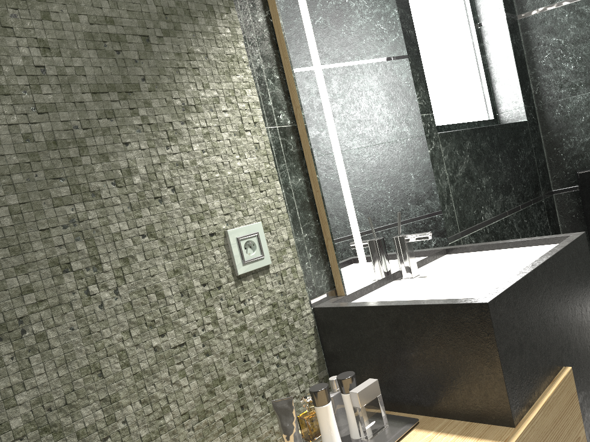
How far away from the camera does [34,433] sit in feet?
3.76

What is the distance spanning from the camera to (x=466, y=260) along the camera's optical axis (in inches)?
79.7

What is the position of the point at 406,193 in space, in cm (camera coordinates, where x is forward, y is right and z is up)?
(201, 43, 11)

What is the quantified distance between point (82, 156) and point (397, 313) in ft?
2.85

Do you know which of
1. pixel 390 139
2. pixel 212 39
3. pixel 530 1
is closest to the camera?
pixel 212 39

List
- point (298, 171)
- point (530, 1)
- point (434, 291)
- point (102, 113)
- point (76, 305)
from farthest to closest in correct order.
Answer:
point (530, 1) → point (434, 291) → point (298, 171) → point (102, 113) → point (76, 305)

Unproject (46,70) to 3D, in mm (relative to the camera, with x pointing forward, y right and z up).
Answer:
(1250, -537, 330)

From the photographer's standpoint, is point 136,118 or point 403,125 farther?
point 403,125

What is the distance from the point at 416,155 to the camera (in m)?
2.09

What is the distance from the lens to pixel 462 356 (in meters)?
1.30

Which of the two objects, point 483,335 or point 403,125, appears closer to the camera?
point 483,335

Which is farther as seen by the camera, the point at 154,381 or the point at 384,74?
the point at 384,74

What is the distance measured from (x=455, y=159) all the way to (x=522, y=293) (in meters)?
1.15

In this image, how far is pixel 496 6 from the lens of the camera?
3016 millimetres

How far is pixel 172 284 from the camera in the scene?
138 cm

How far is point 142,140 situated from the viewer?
1373mm

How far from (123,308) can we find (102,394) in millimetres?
190

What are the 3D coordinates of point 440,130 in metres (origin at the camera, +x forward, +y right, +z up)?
(2.67, 0.76, 0.48)

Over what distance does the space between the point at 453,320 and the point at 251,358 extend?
572mm

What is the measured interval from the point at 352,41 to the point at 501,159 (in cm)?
125

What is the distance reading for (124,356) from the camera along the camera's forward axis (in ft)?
4.20

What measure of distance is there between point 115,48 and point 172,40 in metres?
0.16

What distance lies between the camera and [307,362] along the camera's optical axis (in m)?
1.63
